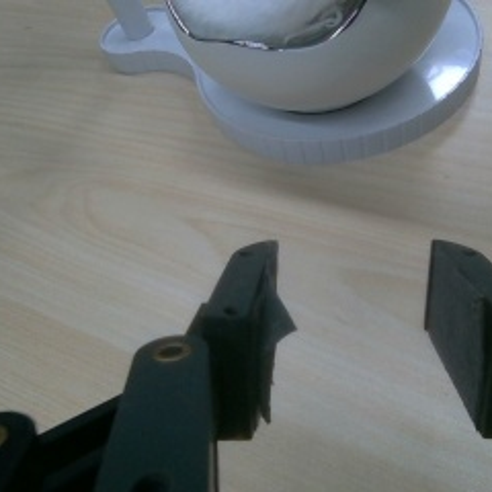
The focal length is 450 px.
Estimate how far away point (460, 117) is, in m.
0.230
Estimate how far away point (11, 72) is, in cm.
33.2
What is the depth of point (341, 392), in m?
0.164
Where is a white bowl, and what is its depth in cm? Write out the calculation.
Location: (318, 76)
Endpoints: (189, 56), (419, 56)
Span in pixels = 419 - 189 = 230 px
Real span: about 10.2 cm
Distance from the camera = focal length * real span / span in pixels = 450 * 10.2 / 230 = 20.0 cm
